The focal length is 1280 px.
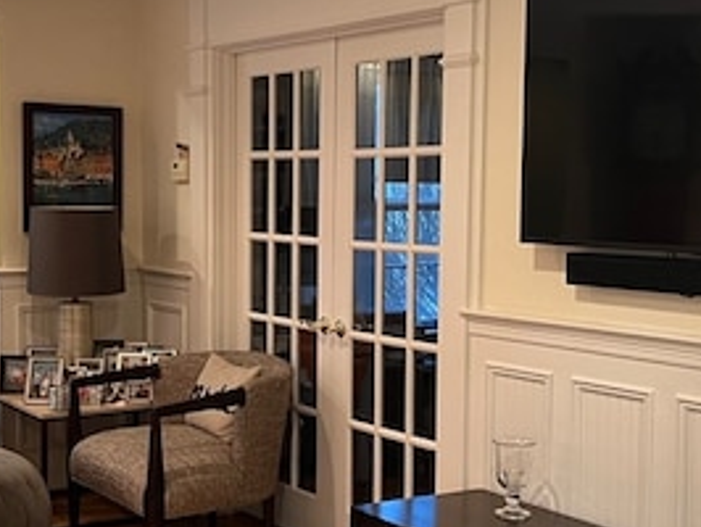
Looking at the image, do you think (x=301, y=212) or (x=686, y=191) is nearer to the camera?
(x=686, y=191)

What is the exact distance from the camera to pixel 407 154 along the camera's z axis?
459cm

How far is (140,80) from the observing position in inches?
241

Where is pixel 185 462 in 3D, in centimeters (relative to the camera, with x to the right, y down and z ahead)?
(-61, 74, 469)

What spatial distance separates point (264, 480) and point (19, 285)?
1659mm

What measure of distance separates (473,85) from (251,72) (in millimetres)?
1601

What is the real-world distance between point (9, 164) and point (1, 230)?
0.30 m

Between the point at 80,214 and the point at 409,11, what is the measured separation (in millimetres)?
1800

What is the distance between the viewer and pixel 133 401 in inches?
205

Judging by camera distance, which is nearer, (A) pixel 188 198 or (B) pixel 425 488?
(B) pixel 425 488

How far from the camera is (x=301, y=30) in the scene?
4942 millimetres

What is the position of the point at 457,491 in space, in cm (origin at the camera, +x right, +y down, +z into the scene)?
(34, 74, 414)

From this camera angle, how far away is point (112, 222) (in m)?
5.50

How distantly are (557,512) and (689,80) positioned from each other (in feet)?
4.33

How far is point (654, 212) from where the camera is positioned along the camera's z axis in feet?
11.2

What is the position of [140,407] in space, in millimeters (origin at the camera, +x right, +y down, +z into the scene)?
(-851, 583, 5153)

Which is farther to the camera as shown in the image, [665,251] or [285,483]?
[285,483]

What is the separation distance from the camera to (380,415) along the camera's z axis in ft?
15.6

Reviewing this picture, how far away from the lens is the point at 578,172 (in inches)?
144

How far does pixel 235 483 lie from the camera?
475 cm

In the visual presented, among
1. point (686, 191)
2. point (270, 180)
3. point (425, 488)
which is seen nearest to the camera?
point (686, 191)

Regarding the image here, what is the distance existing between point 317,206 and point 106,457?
1.27m

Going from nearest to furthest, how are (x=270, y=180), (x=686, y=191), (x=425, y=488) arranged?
1. (x=686, y=191)
2. (x=425, y=488)
3. (x=270, y=180)
